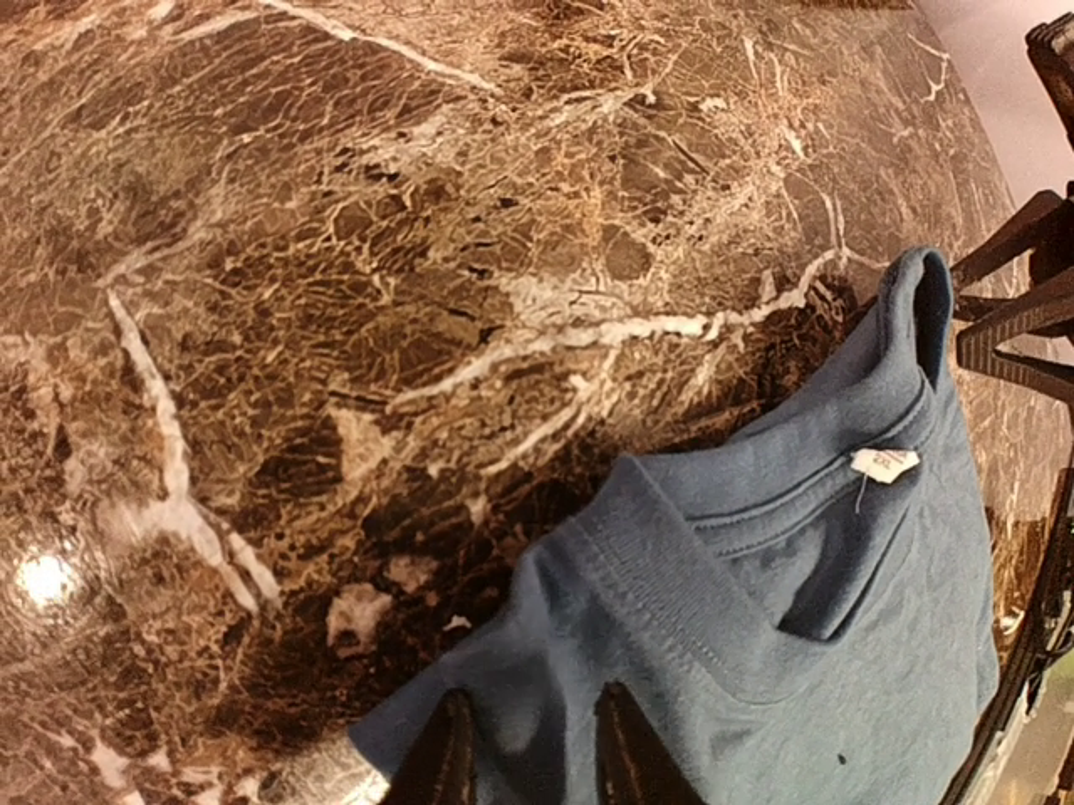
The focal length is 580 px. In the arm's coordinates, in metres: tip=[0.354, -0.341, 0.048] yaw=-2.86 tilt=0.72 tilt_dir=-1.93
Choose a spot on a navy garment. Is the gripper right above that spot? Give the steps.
Navy garment: at (792, 616)
Going straight down, the gripper lands at: (518, 697)
Offset right in the image ~ 0.080 m
Offset up in the image ~ 0.003 m
Image right, in the arm's axes = (cos(yaw), sin(yaw)) = (cos(-2.86), sin(-2.86)) = (-0.961, -0.278)
Image up, in the arm's axes = (-sin(yaw), cos(yaw)) = (0.278, -0.961)
Move = offset right * image right + offset up * image up = 0.080 * (-0.961, -0.278) + 0.003 * (0.278, -0.961) = (-0.076, -0.025) m
Goal = tip + move = (0.354, -0.341) + (-0.076, -0.025) = (0.278, -0.366) m
Length of the move = sqrt((-0.076)**2 + (-0.025)**2) = 0.080 m
Lined up (within 0.02 m)? 0.080 >= 0.02, so no
